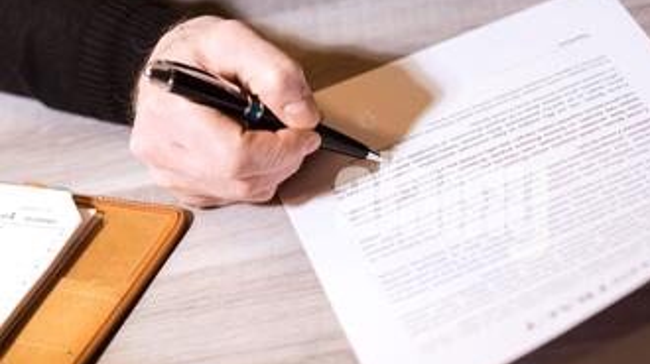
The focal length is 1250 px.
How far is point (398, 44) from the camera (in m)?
0.74
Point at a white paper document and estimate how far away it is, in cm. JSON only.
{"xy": [511, 191], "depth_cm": 63.6}
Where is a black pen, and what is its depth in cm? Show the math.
Position in the image: (241, 105)
Endpoints: (146, 67), (381, 160)
Apparent size = √((381 − 146)² + (160 − 67)²) = 253 px
Real size ≈ 13.0 cm
Distance = focal length × real size / apparent size = 1250 × 13.0 / 253 = 64.2 cm
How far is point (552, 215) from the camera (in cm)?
62.1
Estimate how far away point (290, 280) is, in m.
0.64
